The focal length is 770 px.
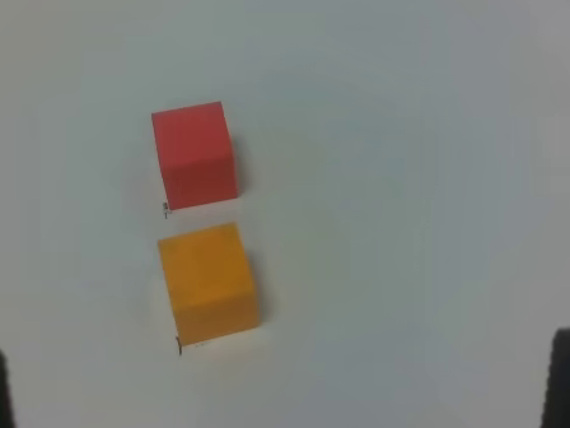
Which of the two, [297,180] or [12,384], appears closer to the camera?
[12,384]

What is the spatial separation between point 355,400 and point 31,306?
0.579 ft

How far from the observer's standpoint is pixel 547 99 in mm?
505

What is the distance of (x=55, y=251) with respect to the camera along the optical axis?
433mm

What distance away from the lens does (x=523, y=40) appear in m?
0.539

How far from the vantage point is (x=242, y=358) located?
1.297ft

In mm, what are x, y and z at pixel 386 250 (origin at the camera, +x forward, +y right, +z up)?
(435, 56, -20)

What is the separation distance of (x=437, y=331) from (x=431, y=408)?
1.62 inches

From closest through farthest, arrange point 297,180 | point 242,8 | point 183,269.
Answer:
point 183,269
point 297,180
point 242,8

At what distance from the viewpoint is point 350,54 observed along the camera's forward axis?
20.92 inches

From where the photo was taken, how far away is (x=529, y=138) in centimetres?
48.5

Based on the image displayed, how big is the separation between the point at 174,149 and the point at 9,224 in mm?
112

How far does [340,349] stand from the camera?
39.9 centimetres

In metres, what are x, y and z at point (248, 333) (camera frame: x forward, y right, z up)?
(0.403, -0.019, -0.061)

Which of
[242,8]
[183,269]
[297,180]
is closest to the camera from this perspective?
[183,269]

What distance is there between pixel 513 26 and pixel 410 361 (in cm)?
27.3

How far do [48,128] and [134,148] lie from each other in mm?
60

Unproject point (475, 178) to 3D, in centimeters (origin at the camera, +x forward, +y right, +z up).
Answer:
(46.6, 11.2, 2.1)

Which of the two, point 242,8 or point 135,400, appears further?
point 242,8

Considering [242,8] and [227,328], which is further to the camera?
[242,8]

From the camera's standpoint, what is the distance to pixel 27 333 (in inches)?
15.86

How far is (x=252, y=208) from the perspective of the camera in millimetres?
452

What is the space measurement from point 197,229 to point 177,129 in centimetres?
6.0
